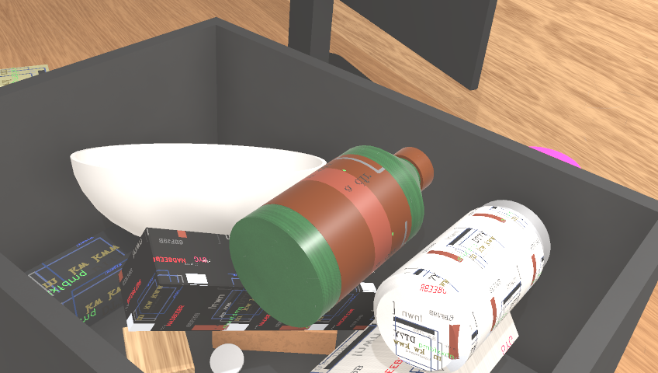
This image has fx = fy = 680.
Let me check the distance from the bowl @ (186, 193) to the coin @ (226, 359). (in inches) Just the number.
5.5
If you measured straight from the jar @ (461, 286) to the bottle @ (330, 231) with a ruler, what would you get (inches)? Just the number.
3.0
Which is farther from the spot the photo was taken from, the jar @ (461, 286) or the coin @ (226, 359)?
coin
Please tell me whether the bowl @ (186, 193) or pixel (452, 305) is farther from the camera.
bowl @ (186, 193)
